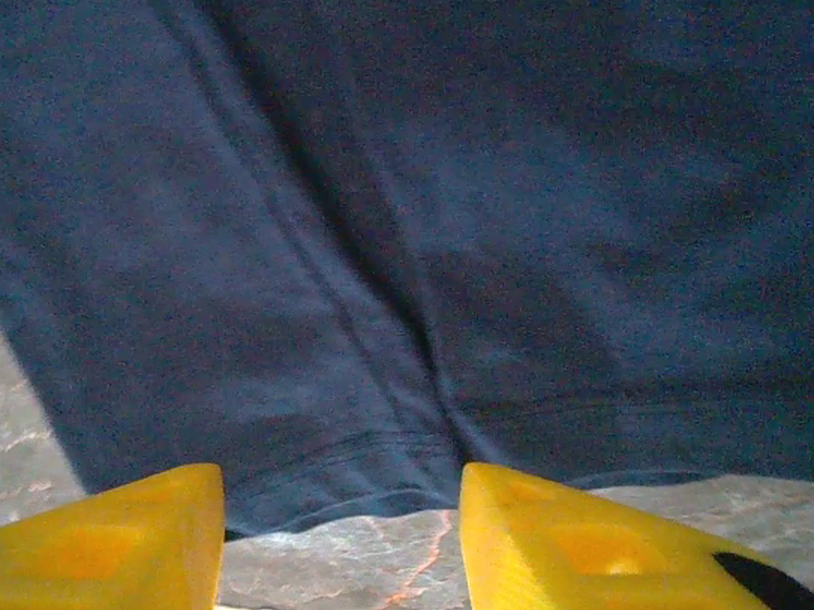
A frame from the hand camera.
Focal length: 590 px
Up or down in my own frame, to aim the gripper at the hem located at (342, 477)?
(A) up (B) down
B
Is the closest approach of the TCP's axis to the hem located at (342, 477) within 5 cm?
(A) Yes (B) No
B
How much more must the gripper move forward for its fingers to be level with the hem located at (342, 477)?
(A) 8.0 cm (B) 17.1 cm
A
